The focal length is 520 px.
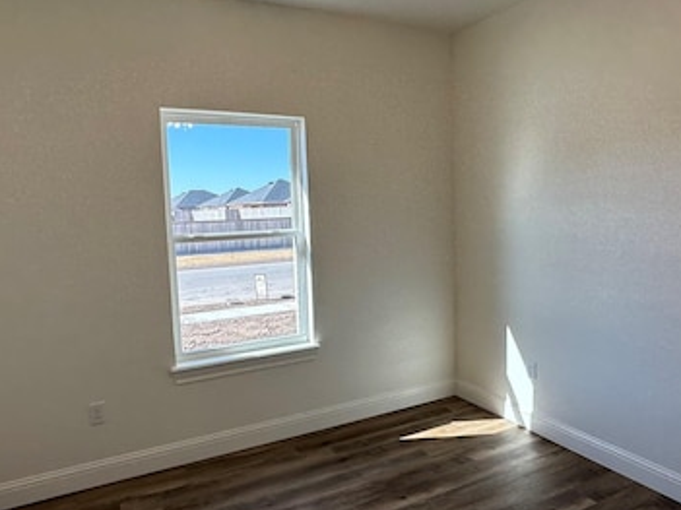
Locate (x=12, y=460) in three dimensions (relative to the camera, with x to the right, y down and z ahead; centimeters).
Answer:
(-158, 99, 250)

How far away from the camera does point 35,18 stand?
7.94 feet

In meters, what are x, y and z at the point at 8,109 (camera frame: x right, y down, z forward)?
(-1.52, -0.67, 2.38)

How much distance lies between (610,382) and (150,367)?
241 centimetres

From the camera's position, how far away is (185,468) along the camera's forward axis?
9.36 ft

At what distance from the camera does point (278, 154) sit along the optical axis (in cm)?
314

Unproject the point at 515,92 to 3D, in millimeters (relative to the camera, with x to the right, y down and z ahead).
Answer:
(1038, -971, 3126)

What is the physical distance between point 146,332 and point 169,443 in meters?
0.64

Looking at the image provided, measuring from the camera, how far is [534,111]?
301cm

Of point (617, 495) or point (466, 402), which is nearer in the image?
point (617, 495)

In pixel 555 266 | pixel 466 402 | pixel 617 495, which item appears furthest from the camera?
pixel 466 402

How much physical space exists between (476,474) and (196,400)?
1553 mm

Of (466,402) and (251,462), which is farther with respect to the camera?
(466,402)

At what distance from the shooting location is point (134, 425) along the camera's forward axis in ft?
9.03

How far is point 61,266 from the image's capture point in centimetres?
252

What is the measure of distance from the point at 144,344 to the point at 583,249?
2.38 m

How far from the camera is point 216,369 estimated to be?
2.93 m

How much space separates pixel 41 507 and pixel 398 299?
2.28 m

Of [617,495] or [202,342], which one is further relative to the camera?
[202,342]

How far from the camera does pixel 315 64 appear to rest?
309 cm

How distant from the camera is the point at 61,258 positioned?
99.3 inches

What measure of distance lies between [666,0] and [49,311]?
318 cm

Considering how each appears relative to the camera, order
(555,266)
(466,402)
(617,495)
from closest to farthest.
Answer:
(617,495) < (555,266) < (466,402)
